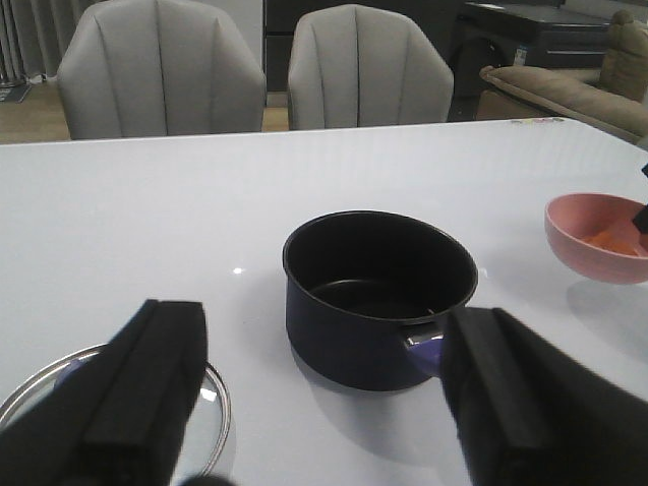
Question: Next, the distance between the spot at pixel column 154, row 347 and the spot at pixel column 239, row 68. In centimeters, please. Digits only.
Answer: 121.5

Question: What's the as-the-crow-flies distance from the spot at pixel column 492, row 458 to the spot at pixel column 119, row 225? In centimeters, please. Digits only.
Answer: 60.5

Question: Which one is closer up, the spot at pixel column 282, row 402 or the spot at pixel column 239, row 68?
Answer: spot at pixel column 282, row 402

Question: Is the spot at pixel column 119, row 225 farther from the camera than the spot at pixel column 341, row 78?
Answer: nope

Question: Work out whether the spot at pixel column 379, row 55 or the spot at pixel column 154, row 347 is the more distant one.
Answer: spot at pixel column 379, row 55

